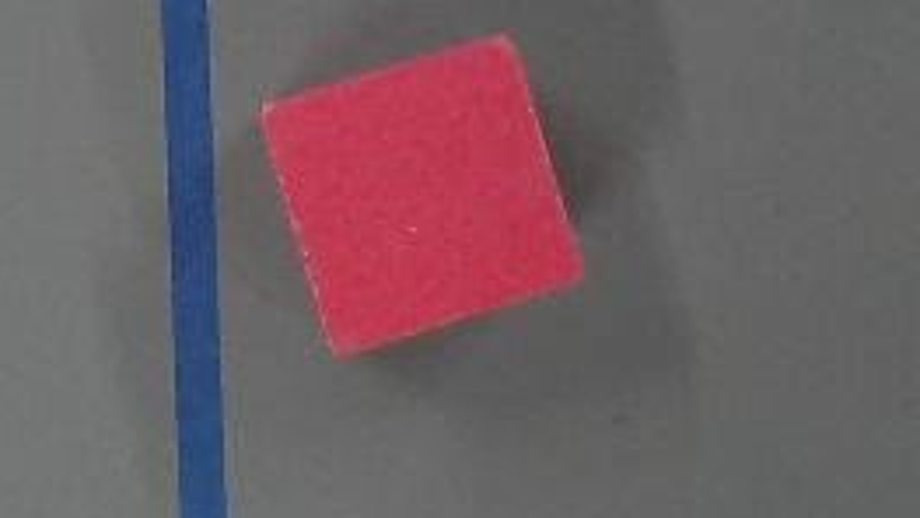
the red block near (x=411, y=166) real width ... 4.9 cm
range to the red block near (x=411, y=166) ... 30.0 cm
